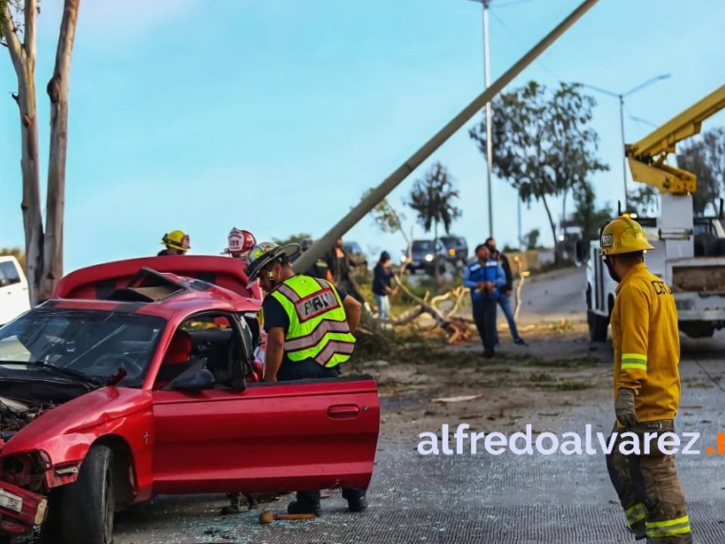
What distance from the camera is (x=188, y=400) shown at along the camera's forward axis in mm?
7044

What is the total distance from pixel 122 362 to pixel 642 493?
10.3 feet

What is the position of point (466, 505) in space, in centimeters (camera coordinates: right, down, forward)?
(67, 151, 794)

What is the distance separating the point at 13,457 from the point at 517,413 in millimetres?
7052

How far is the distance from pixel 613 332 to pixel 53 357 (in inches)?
132

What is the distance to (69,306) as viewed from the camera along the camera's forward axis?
7.91 metres

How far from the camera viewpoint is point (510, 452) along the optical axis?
10.0 metres

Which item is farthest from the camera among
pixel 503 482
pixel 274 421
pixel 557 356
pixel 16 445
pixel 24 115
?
pixel 557 356

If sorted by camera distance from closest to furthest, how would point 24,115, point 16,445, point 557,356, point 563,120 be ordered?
point 16,445
point 24,115
point 557,356
point 563,120

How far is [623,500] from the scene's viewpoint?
611 centimetres

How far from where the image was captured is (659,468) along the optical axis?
588cm

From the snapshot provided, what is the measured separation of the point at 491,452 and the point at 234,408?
356 cm

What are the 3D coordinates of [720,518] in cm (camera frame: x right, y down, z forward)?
(213, 146, 729)

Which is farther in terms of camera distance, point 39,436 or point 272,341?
point 272,341

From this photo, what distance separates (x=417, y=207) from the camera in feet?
195

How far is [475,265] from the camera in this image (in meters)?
18.6

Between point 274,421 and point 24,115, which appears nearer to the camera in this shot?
point 274,421

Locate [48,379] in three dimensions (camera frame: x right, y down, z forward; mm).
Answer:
(-1795, 613, 6939)

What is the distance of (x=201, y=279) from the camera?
1076 cm

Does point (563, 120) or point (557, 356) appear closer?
point (557, 356)

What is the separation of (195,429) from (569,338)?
626 inches

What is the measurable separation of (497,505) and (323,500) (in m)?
1.20

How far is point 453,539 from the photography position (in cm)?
692
